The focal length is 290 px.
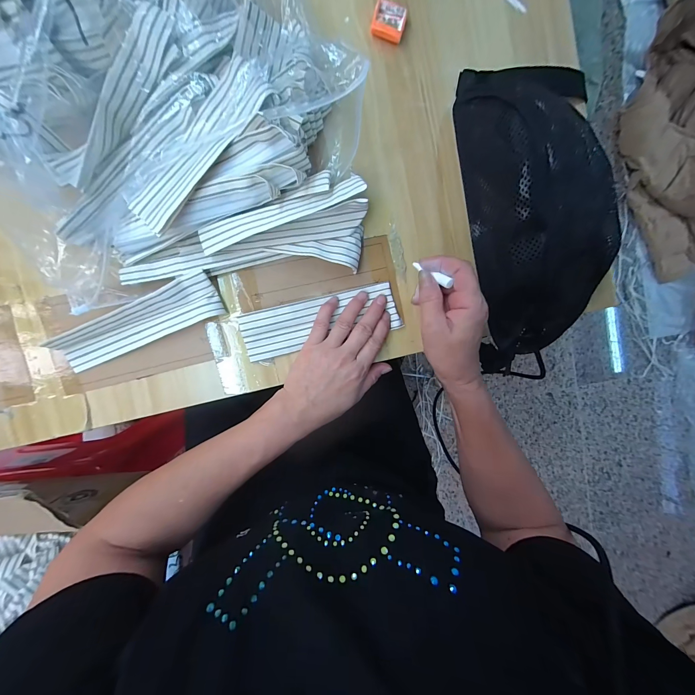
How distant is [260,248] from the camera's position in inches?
11.97

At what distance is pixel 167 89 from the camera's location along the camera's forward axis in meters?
0.266

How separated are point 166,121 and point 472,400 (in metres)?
0.393

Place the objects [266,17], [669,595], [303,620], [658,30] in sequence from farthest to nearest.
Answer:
[669,595], [658,30], [266,17], [303,620]

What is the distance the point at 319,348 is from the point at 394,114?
27.3 cm

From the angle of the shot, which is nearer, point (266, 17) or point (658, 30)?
point (266, 17)

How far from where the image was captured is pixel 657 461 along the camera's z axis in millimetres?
1220

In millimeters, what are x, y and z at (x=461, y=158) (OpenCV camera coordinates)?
(126, -209, 325)

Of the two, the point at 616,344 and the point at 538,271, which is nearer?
the point at 538,271

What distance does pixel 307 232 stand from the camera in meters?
0.301

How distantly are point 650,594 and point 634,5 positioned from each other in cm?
231.8

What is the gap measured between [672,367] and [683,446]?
33.6cm

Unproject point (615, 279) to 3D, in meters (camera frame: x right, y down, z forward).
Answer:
(1.096, -0.279, 1.201)

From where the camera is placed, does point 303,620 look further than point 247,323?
No

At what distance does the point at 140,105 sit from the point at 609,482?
176.4 centimetres

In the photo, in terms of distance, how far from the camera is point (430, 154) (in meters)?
0.333

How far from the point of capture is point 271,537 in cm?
21.3

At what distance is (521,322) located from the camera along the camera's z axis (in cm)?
32.3

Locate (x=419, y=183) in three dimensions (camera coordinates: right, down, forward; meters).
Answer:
(0.081, -0.186, 0.333)

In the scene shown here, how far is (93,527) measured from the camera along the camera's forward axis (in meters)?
0.250

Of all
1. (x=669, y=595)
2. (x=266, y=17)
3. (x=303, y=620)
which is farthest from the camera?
(x=669, y=595)

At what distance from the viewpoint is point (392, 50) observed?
0.323 metres

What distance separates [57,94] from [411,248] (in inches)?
13.80
